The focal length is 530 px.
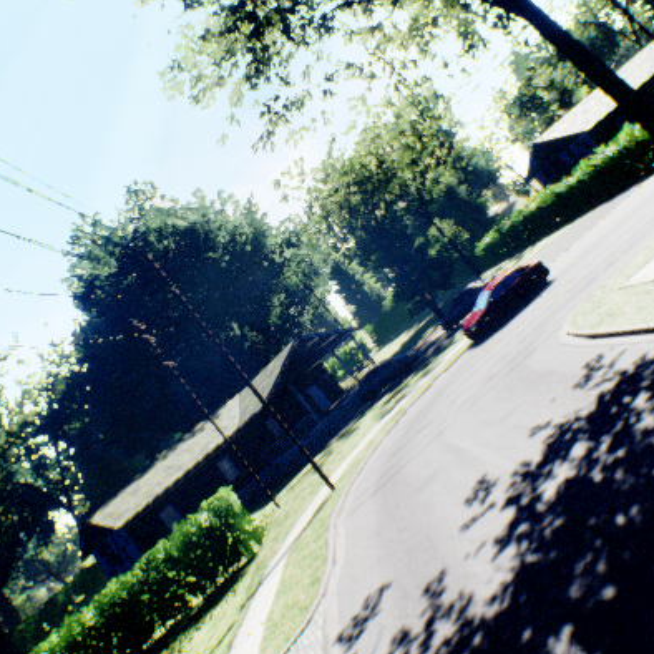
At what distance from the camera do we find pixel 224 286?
60.2 meters

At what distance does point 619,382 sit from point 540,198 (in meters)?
37.9

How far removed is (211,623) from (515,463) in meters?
12.0

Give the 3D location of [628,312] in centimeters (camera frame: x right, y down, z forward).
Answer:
(725, -42, 1353)

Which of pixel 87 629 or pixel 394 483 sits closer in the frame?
pixel 394 483

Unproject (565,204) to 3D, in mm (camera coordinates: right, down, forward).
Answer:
(19072, -10065, 43793)

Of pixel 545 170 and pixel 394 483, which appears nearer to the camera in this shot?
pixel 394 483

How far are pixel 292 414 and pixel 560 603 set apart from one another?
118ft

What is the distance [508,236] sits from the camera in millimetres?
54747

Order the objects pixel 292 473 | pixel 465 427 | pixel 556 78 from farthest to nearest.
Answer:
pixel 556 78, pixel 292 473, pixel 465 427

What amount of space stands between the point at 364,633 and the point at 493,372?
10946mm

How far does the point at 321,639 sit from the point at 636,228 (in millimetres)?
19384

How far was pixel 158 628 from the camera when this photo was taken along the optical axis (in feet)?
75.6

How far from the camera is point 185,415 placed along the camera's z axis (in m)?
48.5

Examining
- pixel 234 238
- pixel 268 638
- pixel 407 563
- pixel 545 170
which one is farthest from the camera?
pixel 234 238

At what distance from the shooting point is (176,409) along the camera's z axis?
161 ft

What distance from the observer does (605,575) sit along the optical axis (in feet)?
21.9

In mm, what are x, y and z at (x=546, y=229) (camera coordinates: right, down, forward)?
(19065, -8730, 47545)

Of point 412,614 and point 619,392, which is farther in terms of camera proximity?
point 619,392

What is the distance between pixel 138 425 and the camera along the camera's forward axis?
50.9 meters

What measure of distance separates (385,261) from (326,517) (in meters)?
47.2

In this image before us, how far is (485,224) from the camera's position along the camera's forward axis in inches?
2988

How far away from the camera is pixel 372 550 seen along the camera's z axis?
1273 centimetres
